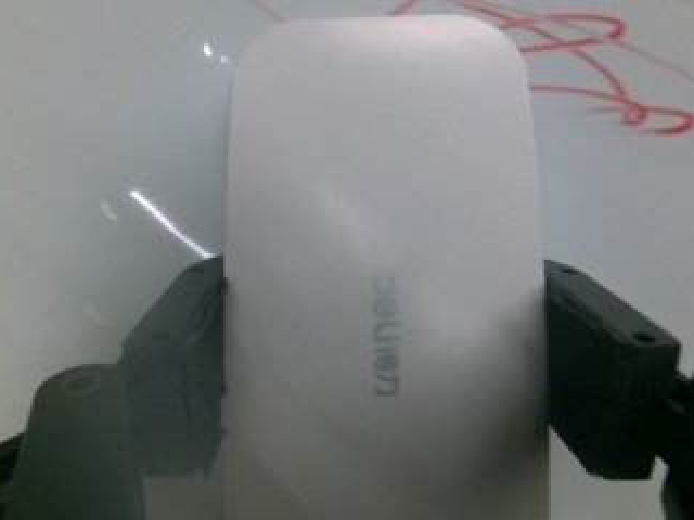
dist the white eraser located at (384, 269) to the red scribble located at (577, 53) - 84 mm
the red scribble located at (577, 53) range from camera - 122 mm
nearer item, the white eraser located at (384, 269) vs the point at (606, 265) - the white eraser located at (384, 269)
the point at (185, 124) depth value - 125 mm
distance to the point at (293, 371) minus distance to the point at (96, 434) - 32 mm
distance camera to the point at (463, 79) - 91 mm
